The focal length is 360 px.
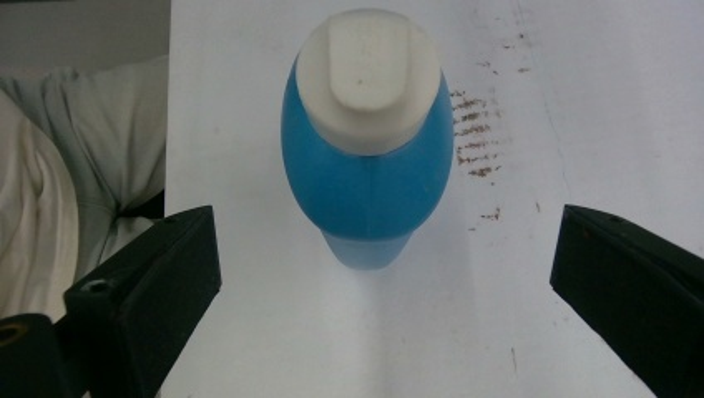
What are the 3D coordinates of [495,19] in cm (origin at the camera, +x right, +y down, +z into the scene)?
(12.1, -15.1, 30.2)

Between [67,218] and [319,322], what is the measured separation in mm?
313

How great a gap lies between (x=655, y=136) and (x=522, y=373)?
0.20 metres

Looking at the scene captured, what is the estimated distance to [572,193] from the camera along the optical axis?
0.27 metres

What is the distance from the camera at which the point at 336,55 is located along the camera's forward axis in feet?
0.24

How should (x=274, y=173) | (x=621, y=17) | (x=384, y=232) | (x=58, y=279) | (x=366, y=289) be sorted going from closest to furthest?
(x=384, y=232) < (x=366, y=289) < (x=274, y=173) < (x=621, y=17) < (x=58, y=279)

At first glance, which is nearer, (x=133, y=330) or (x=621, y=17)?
(x=133, y=330)

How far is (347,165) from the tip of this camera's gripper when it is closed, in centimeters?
2.5

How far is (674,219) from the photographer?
0.26 m

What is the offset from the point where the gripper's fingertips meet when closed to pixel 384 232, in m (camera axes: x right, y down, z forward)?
(0.001, 0.004, -0.006)

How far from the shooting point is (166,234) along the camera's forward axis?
79 mm

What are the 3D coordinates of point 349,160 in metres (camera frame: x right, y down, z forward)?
(0.000, -0.010, 0.094)

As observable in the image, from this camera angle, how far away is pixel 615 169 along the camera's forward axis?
0.27 meters

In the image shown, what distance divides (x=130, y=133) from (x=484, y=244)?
422mm

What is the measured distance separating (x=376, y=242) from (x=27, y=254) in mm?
400

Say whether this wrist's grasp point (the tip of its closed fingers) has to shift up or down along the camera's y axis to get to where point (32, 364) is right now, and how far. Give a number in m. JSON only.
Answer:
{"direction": "down", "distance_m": 0.017}

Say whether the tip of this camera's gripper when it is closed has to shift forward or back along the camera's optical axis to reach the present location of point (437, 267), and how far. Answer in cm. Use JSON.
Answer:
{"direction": "forward", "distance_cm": 14.3}

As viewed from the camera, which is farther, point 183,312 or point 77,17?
point 77,17

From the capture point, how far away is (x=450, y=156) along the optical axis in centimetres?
10.9

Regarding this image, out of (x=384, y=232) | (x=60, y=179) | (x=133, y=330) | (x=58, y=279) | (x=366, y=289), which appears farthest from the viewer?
(x=60, y=179)

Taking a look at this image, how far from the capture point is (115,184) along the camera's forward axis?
0.45 meters

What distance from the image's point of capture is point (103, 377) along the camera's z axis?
61 millimetres

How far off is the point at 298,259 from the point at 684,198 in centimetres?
28.5

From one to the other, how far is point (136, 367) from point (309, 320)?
197 millimetres

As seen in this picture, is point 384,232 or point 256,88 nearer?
point 384,232

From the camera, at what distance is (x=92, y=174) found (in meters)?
0.43

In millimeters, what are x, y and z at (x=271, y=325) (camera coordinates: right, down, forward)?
(-56, 89, 251)
